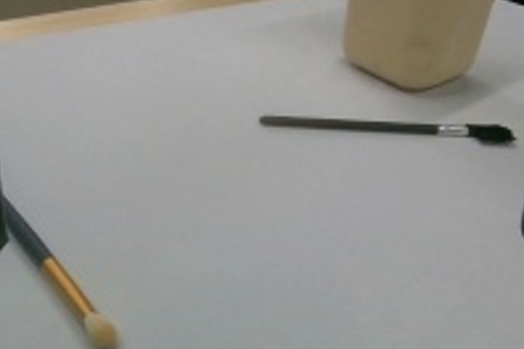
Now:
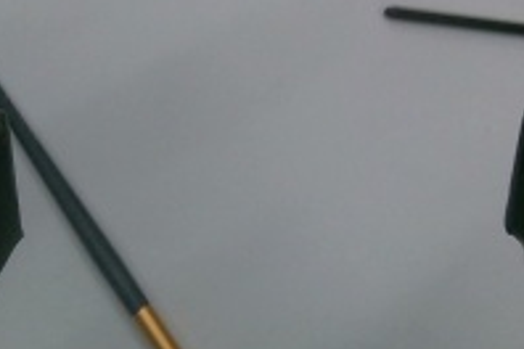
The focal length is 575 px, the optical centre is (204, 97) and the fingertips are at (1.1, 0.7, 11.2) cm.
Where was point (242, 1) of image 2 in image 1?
[153, 121]
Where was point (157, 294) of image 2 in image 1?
[62, 254]
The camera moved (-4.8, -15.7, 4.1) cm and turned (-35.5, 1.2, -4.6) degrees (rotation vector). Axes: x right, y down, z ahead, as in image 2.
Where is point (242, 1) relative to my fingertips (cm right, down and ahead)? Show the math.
Same point in image 1: (153, 121)
Lens distortion: small
With the camera's turn undone = (153, 121) rotated by (35.5, -1.2, 4.6) degrees = (144, -284)
Disparity in y = -284 − 1 = -285 px
Pixels from centre = -284 − 97 = -381 px
Depth = (focal length × move down − pixels from centre × move ahead) ÷ disparity = (575 × (-15.7) − (-381) × 4.1) ÷ (-285) = (-9027.5 − (-1562.1)) ÷ (-285) = -7465.4 ÷ (-285) = 26.2 cm
Right of the camera = (x − centre x) × depth ÷ focal length = (242 − 204) × 26.2 ÷ 575 = 1.7 cm
Down from the camera = (y − centre y) × depth ÷ focal length = (1 − 97) × 26.2 ÷ 575 = -4.4 cm
From the fingertips = (right, down, depth) − fingertips = (1.7, -4.4, 26.2) − (1.1, 0.7, 11.2) = (0.6, -5.1, 15.0) cm
Between the fingers? no
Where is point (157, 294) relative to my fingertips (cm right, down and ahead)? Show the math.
Same point in image 1: (62, 254)
Lens distortion: small
With the camera's turn undone = (62, 254) rotated by (35.5, -1.2, 4.6) degrees = (46, -128)
Disparity in y = -128 − 294 = -422 px
Pixels from centre = -128 − 97 = -225 px
Depth = (focal length × move down − pixels from centre × move ahead) ÷ disparity = (575 × (-15.7) − (-225) × 4.1) ÷ (-422) = (-9027.5 − (-922.5)) ÷ (-422) = -8105 ÷ (-422) = 19.2 cm
Right of the camera = (x − centre x) × depth ÷ focal length = (157 − 204) × 19.2 ÷ 575 = -1.6 cm
Down from the camera = (y − centre y) × depth ÷ focal length = (294 − 97) × 19.2 ÷ 575 = 6.6 cm
From the fingertips = (right, down, depth) − fingertips = (-1.6, 6.6, 19.2) − (1.1, 0.7, 11.2) = (-2.7, 5.9, 8.0) cm
Between the fingers? no
